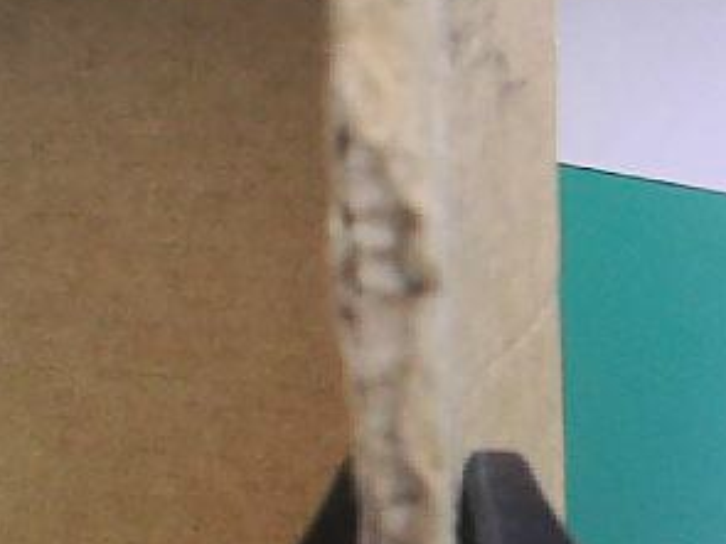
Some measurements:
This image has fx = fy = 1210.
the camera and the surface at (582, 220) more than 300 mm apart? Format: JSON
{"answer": true}
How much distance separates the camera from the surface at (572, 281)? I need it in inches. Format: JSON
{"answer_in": 27}
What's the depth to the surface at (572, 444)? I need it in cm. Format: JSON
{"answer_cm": 62}
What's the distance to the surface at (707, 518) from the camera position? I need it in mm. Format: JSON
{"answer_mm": 566}
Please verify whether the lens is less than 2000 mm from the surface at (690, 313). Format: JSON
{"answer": true}
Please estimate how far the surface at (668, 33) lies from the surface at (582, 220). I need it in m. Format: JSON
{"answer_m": 1.37}
